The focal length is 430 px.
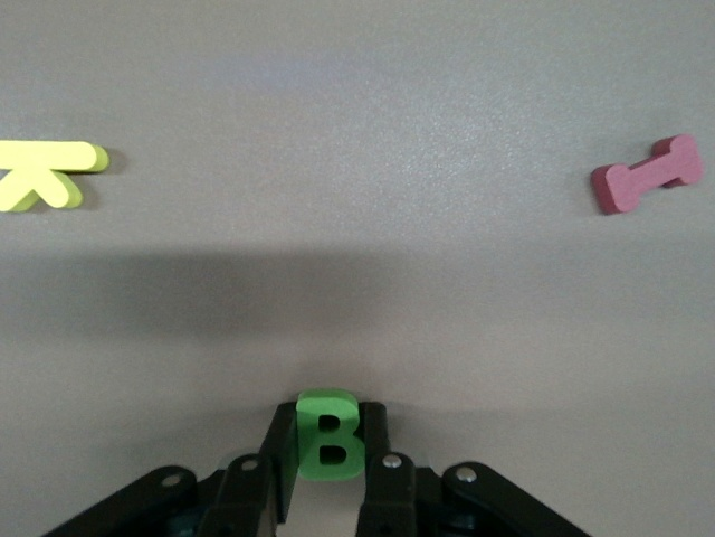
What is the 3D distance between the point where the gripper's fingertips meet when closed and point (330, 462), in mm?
16

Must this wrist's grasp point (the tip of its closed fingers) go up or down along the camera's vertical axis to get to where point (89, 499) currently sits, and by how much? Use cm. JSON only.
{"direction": "down", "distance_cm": 2.4}

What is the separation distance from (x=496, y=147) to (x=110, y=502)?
0.150 meters

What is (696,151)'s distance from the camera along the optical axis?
0.467 feet

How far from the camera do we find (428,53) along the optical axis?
0.143 meters

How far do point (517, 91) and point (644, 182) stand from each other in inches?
2.04

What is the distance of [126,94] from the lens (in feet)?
0.461

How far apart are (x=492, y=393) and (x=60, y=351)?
154 mm

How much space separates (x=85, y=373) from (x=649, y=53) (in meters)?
0.224

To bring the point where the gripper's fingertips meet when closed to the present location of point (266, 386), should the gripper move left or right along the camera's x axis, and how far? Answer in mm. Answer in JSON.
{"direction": "left", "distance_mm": 22}

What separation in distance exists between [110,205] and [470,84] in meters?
0.128

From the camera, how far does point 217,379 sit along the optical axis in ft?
0.501

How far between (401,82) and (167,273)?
0.336 ft

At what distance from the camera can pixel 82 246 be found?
14.6cm

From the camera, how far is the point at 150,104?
0.141 metres

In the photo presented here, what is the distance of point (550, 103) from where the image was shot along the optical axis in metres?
0.146

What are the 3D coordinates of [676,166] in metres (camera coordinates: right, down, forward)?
(0.105, -0.035, 0.142)

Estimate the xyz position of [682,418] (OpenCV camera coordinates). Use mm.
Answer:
(121, 56, 161)

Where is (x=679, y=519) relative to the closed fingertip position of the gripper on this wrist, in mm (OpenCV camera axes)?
(134, 36, 2)

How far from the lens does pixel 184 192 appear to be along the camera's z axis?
0.145m

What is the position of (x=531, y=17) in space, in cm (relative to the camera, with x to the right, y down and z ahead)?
(5.7, -8.4, 14.2)

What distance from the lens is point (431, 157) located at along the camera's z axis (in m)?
0.146
